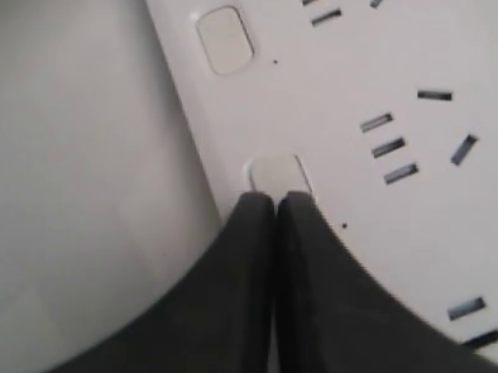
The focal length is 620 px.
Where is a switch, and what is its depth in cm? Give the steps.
Pixel: (281, 171)
Opposite edges: (251, 185), (302, 170)
Apparent size = √((302 - 251)² + (185 - 170)²) = 53 px
Real size ≈ 1.2 cm
Distance = focal length · real size / apparent size = 620 · 1.2 / 53 = 14.0 cm
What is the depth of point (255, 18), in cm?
15.7
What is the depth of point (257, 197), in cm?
11.4
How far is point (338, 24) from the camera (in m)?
0.152
